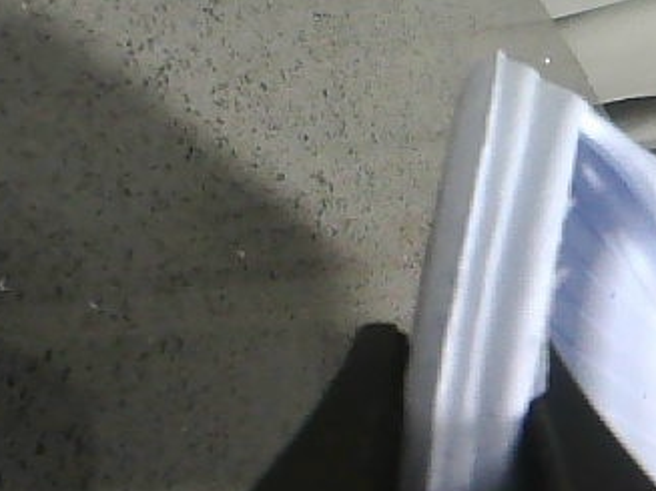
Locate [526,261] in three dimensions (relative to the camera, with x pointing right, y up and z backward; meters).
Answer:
(0.019, -0.002, -0.096)

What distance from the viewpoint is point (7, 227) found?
22.9cm

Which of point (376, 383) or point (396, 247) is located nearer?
point (376, 383)

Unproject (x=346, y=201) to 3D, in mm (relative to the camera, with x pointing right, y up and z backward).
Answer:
(7, 16, -375)

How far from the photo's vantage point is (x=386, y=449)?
89 millimetres

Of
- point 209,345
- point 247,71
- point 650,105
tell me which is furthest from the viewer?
point 650,105

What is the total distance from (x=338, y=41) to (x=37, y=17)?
160 millimetres

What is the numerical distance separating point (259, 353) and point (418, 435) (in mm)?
224

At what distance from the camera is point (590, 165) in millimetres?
156

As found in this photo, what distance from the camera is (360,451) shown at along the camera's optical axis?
0.087m

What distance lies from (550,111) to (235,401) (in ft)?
0.697

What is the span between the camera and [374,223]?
15.59 inches

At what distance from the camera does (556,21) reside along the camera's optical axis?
2.412 ft

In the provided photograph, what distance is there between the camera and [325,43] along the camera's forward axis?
0.372m

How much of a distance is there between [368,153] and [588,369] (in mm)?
233

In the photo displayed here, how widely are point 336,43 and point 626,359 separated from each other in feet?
0.763

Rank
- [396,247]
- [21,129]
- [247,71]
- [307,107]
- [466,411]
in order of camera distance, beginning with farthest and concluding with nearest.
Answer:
1. [396,247]
2. [307,107]
3. [247,71]
4. [21,129]
5. [466,411]

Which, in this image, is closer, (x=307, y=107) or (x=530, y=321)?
(x=530, y=321)

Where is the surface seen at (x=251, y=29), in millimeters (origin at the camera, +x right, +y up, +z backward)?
(-25, 71, -325)

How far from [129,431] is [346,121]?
0.161 meters

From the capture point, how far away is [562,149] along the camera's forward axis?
0.333 feet

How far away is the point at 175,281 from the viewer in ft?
0.919

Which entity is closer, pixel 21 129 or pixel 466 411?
pixel 466 411
